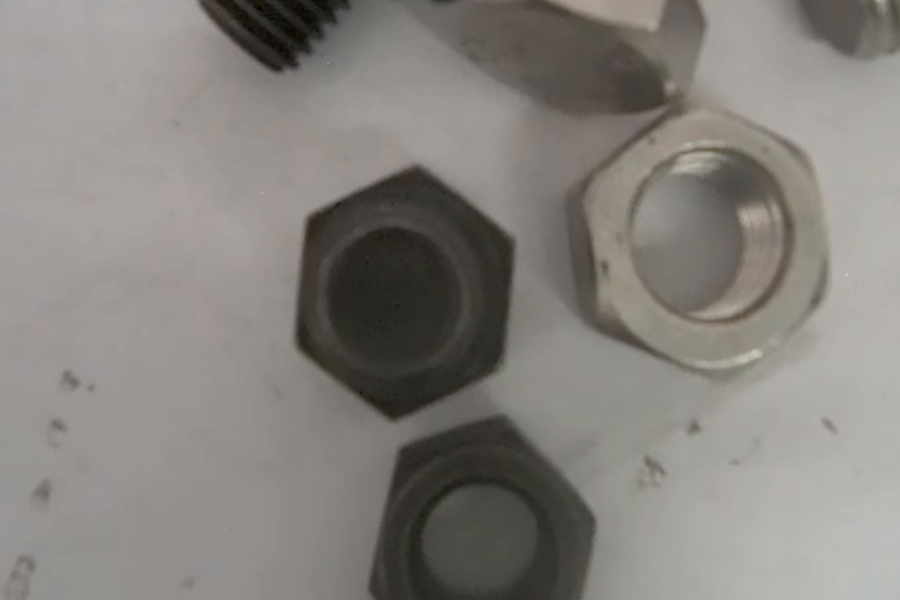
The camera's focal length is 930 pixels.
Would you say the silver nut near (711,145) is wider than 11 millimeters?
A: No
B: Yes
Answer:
B: Yes
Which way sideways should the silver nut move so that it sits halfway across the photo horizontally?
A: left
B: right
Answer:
A: left
